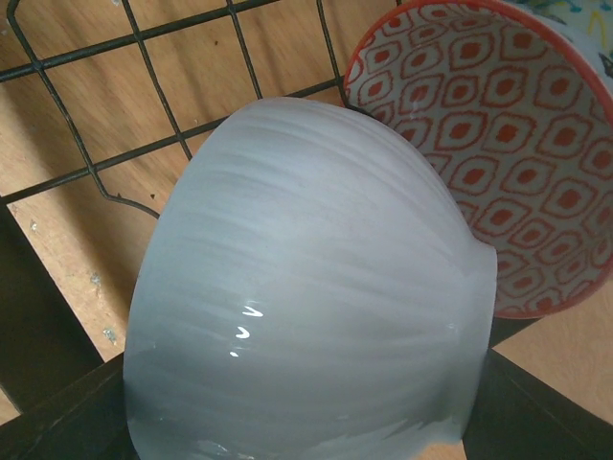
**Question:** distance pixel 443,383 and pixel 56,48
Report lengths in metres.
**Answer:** 0.175 metres

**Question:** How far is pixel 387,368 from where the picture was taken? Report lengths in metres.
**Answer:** 0.076 metres

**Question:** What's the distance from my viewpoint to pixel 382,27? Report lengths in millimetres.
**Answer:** 129 millimetres

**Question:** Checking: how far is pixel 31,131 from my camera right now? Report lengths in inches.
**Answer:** 5.9 inches

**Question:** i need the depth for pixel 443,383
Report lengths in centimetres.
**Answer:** 8.2 centimetres

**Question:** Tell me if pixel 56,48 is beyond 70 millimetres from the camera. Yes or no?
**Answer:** yes

